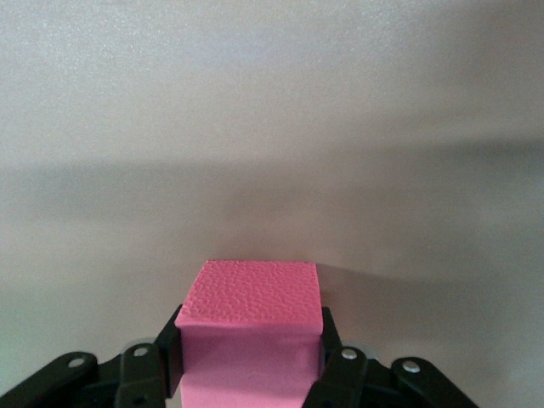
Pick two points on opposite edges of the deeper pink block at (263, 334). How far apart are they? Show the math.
Physical span ≈ 5.4 cm
Edge pixels: (182, 334), (320, 334)
Span in the image = 320 - 182 = 138 px
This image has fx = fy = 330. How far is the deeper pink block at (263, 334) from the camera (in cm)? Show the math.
Distance = focal length * physical span / span in the image = 330 * 5.4 / 138 = 12.9 cm
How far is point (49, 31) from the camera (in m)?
0.147
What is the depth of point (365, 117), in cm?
15.2
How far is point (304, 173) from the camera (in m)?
0.162
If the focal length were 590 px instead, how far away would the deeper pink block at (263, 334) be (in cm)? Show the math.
Distance = focal length * physical span / span in the image = 590 * 5.4 / 138 = 23.1 cm
